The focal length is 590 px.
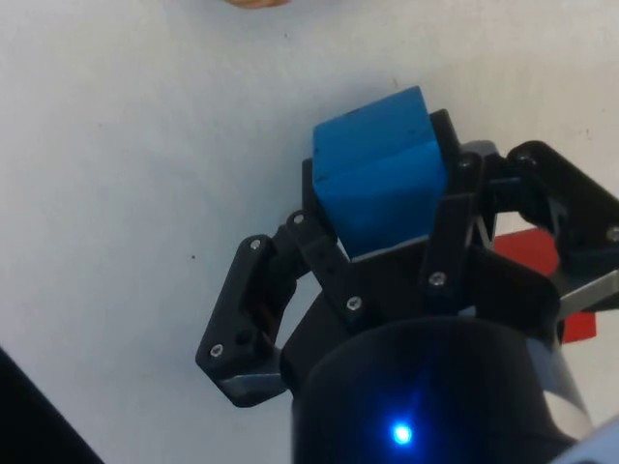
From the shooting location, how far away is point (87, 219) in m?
0.361

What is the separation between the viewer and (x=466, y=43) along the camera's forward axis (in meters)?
0.281

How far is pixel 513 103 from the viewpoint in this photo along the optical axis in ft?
0.979

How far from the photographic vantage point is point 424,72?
11.46 inches

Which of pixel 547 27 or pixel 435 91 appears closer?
pixel 547 27

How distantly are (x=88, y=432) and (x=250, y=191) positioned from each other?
293 mm

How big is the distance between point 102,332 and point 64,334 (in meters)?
0.029

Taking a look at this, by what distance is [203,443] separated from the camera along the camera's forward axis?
50.1cm

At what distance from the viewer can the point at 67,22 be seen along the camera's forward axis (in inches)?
11.27

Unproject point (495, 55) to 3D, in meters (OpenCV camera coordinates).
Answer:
(0.088, -0.090, 0.284)

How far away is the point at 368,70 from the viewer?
29.1 cm

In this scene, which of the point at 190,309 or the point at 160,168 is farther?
the point at 190,309

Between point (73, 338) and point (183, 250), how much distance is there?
12.6 centimetres

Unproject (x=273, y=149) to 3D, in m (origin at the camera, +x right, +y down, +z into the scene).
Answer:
(-0.021, -0.051, 0.322)

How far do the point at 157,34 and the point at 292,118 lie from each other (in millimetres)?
77

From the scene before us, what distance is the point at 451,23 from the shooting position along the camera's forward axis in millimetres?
276

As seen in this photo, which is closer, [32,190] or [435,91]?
[435,91]
